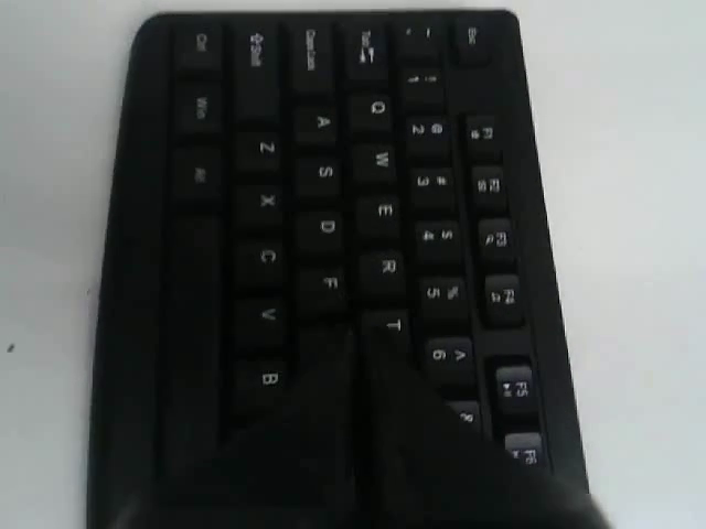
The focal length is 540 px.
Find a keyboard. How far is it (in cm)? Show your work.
Pixel: (327, 170)
Opposite edges: (102, 273), (549, 236)
Span in the image = sqrt((549 - 102)^2 + (273 - 236)^2) = 449 px
Real span ≈ 14.4 cm
Distance = focal length * real span / span in the image = 540 * 14.4 / 449 = 17.3 cm
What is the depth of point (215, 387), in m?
0.16
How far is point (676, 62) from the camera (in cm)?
22.3
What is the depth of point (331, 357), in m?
0.10
